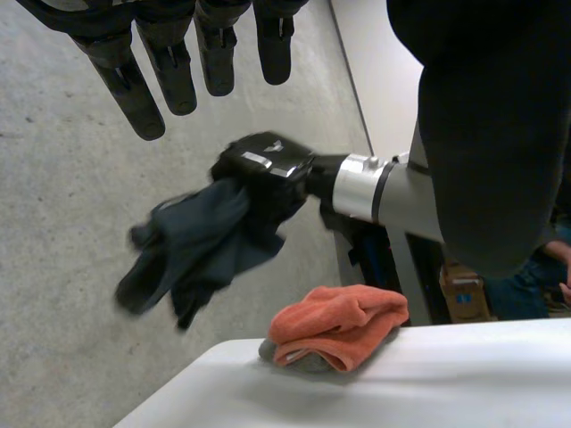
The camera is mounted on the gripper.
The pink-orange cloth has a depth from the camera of 57 centimeters.
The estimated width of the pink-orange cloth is 23 centimeters.
